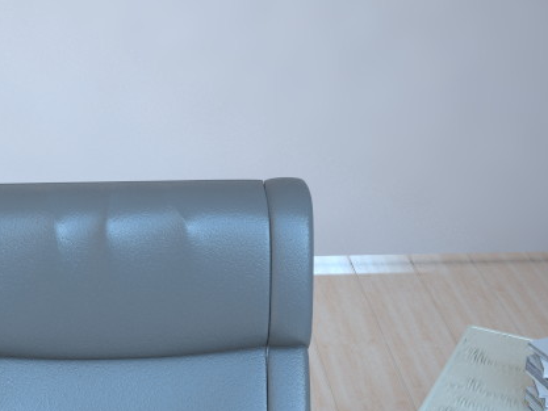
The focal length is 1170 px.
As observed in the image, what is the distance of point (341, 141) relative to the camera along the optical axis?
181 inches

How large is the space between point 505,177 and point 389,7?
0.87m

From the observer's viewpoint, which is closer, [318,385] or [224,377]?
[224,377]

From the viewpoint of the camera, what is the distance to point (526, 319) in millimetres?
4424

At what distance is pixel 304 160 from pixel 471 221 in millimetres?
740

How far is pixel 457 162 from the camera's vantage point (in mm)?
4699

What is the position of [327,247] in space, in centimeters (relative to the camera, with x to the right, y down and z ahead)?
(21, 17, 477)

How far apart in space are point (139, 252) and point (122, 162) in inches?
97.9

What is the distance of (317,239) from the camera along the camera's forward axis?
475 cm

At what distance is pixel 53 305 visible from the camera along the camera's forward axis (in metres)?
2.07

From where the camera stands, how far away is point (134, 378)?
213cm

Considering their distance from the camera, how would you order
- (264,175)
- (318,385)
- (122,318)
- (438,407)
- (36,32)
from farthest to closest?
1. (264,175)
2. (36,32)
3. (318,385)
4. (438,407)
5. (122,318)

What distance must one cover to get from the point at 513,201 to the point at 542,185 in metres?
0.13

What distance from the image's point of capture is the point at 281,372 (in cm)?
214

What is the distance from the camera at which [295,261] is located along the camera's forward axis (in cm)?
210

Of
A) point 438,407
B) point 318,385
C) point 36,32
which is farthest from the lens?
point 36,32

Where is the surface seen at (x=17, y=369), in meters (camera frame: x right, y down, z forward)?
(-0.46, 0.30, 2.10)

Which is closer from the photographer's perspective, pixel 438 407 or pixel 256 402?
pixel 256 402

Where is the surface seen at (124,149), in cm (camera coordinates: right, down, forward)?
(-58, -22, 450)

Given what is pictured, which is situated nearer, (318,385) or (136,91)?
(318,385)

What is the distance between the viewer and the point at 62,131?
175 inches

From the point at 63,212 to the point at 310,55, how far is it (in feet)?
8.25

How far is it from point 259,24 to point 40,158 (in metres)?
1.00
